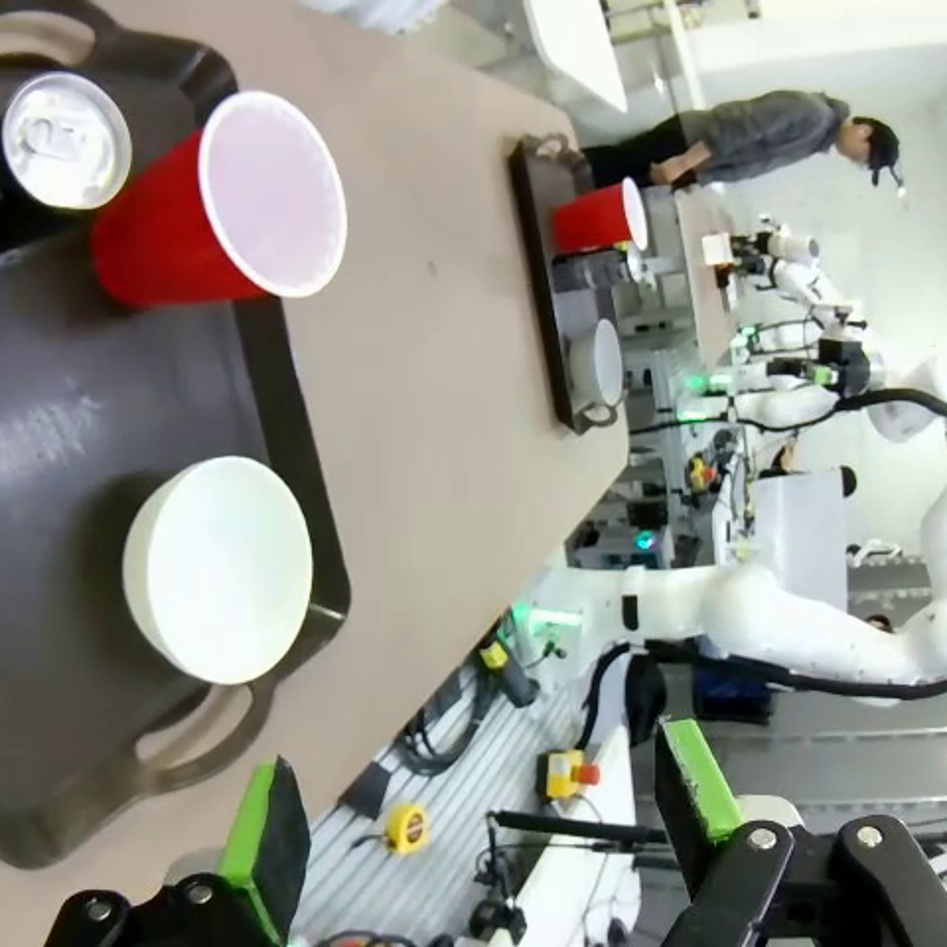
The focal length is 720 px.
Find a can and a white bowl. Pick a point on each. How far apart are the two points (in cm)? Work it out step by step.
Can: pixel (56, 156), depth ≈ 19.7 cm
White bowl: pixel (218, 553), depth ≈ 36.3 cm
Difference in the image plane ≈ 14.5 cm
Depth difference = 36.3 − 19.7 = 16.6 cm
Total distance = √(difference in the image plane² + depth difference²) = √(14.5² + 16.6²) = 22.0 cm
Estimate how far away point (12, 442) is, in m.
0.297
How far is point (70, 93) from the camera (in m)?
0.197
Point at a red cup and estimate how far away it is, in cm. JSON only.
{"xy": [208, 235], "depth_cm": 28.4}
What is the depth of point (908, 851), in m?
0.072
